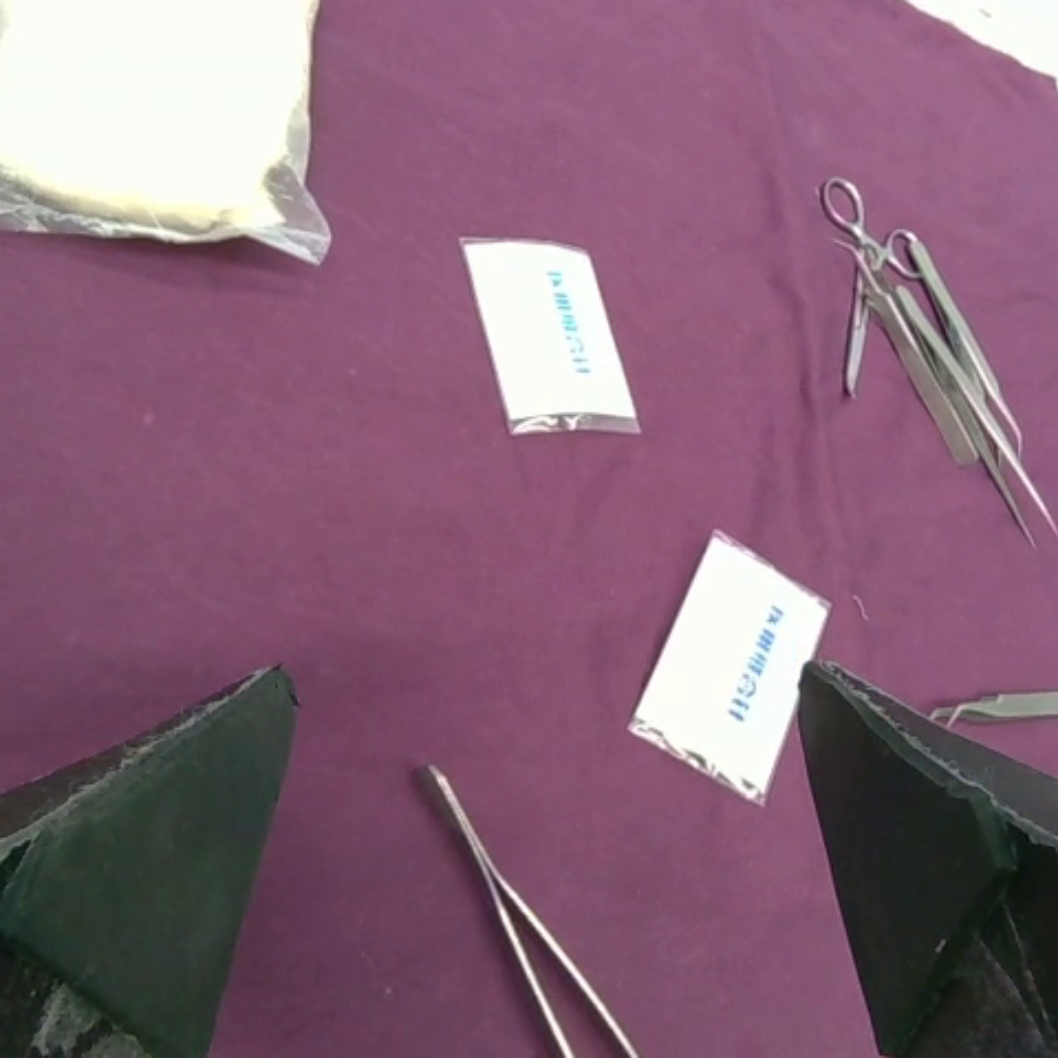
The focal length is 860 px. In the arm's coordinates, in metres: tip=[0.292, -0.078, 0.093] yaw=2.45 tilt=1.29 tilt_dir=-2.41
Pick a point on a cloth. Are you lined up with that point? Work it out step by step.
Cloth: pixel (170, 472)
Where the gripper would land, going straight down: (410, 752)
Error right in the picture: about -0.066 m
Error up in the picture: about 0.062 m
Picture right, in the arm's axes = (cos(yaw), sin(yaw)) = (cos(2.45), sin(2.45)) = (-0.770, 0.638)
Picture up, in the arm's axes = (-sin(yaw), cos(yaw)) = (-0.638, -0.770)
Move = error right * picture right + error up * picture up = -0.066 * (-0.770, 0.638) + 0.062 * (-0.638, -0.770) = (0.011, -0.090) m
New position = tip + move = (0.292, -0.078) + (0.011, -0.090) = (0.303, -0.168) m
Length of the move = sqrt(0.011^2 + (-0.090)^2) = 0.091 m
Lined up (within 0.02 m)? 0.091 >= 0.02, so no
